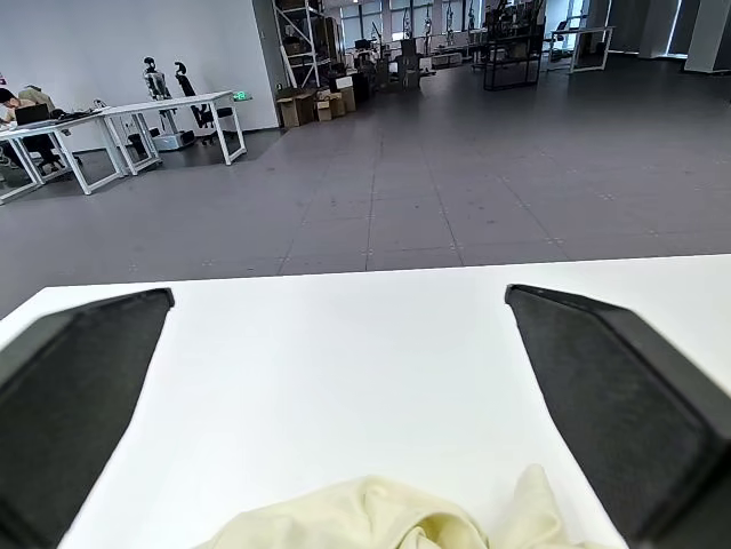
> Find the depth of the spot at x=78, y=311. Roughly is fine. Answer in a sentence.
It's 67 mm away.
> Find the depth of the spot at x=465, y=484. Roughly is fine. Answer in a sentence.
It's 245 mm away.
> Find the depth of the spot at x=149, y=319. Roughly is fine. Answer in a sentence.
It's 90 mm away.
> Find the depth of the spot at x=562, y=510. Roughly is fine. Answer in a sentence.
It's 222 mm away.
> Find the depth of the spot at x=298, y=482. Roughly is fine. Answer in a sentence.
It's 264 mm away.
> Find the depth of the spot at x=98, y=438. Roughly is fine. Answer in a sentence.
It's 69 mm away.
> For this image, determine the depth of the spot at x=460, y=280. Roughly is fine. Answer in a sentence.
It's 448 mm away.
